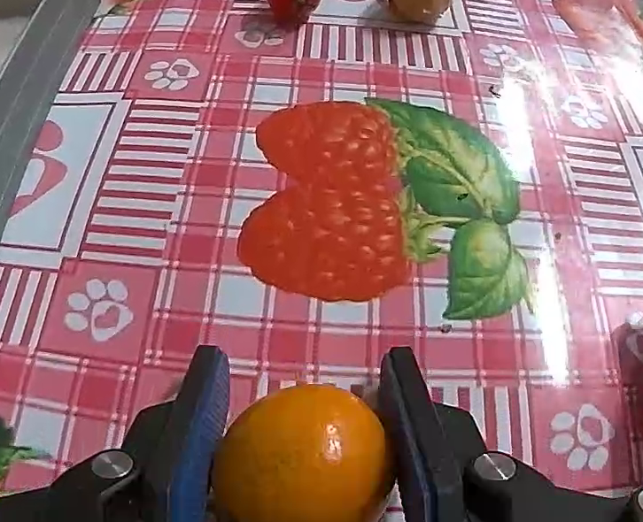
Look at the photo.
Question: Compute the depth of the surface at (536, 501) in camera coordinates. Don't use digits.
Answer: seven centimetres

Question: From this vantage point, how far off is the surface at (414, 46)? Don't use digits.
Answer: twenty centimetres

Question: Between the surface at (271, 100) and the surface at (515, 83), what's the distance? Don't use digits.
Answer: nine centimetres

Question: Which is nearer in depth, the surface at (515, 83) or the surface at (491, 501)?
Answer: the surface at (491, 501)

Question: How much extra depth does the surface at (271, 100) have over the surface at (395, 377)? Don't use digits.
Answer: seven centimetres

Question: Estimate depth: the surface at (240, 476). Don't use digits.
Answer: nine centimetres

